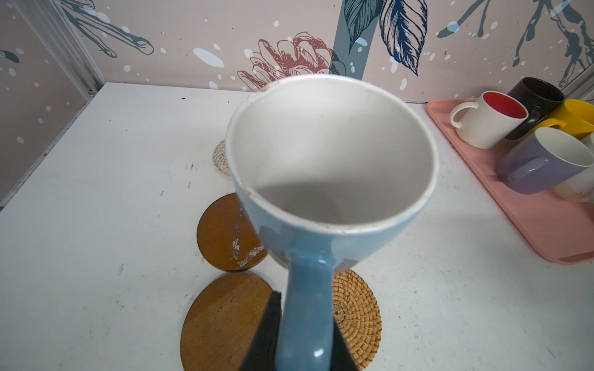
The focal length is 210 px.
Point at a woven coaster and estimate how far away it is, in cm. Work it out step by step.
Position in the image: (219, 160)
Edge pixels: (217, 144), (222, 176)
Apparent size = √((222 − 217)² + (176 − 144)²) = 32 px
True size ≈ 6.0 cm
Distance from the camera = focal length × true size / apparent size = 210 × 6.0 / 32 = 39.4 cm
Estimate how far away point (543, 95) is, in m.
0.443
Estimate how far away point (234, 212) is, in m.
0.309
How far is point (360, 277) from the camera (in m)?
0.282
